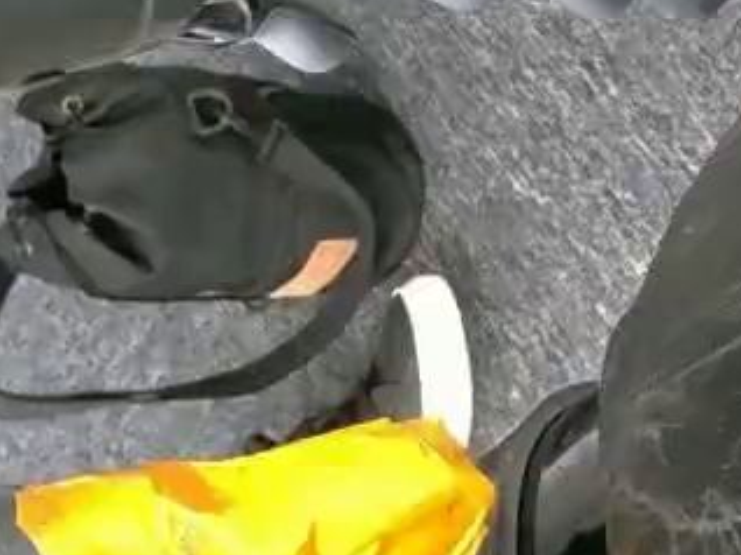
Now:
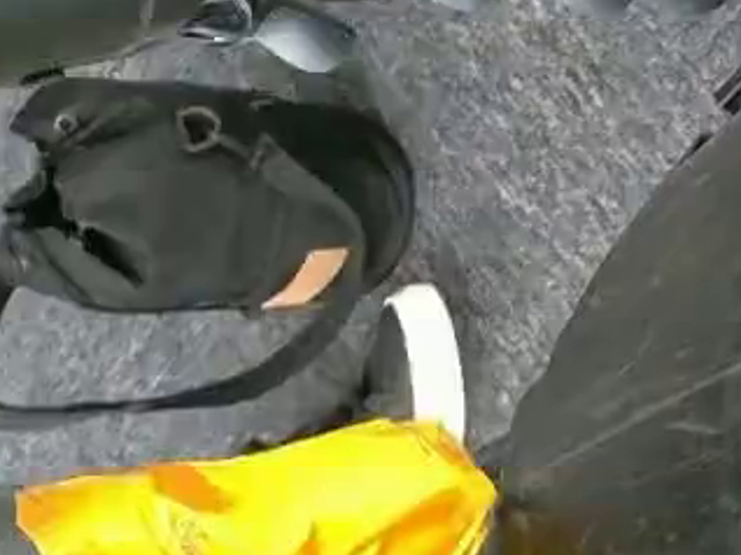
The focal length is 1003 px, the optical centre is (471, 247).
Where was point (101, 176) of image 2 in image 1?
[109, 159]
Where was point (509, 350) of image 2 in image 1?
[520, 344]
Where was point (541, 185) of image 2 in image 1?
[554, 176]
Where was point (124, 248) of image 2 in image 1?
[132, 234]
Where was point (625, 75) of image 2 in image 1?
[640, 65]
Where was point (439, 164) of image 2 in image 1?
[449, 154]
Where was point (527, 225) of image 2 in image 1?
[540, 216]
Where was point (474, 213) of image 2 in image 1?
[485, 204]
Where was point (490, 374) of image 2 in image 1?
[500, 368]
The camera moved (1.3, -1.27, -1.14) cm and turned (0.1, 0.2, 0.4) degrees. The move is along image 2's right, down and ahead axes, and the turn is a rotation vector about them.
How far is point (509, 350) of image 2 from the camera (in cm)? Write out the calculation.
In image 1: (520, 344)
Lens distortion: small
Corrected for the turn = (520, 344) rotated by (-0.1, -0.2, -0.4) degrees = (517, 345)
Parallax in x = 517 - 509 = 8 px, too small to triangulate
Depth ≈ 179.0 cm
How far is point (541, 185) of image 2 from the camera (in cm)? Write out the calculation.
In image 1: (554, 176)
Lens distortion: small
Corrected for the turn = (554, 176) rotated by (-0.1, -0.2, -0.4) degrees = (550, 177)
Parallax in x = 550 - 541 = 9 px, too small to triangulate
Depth ≈ 172.3 cm
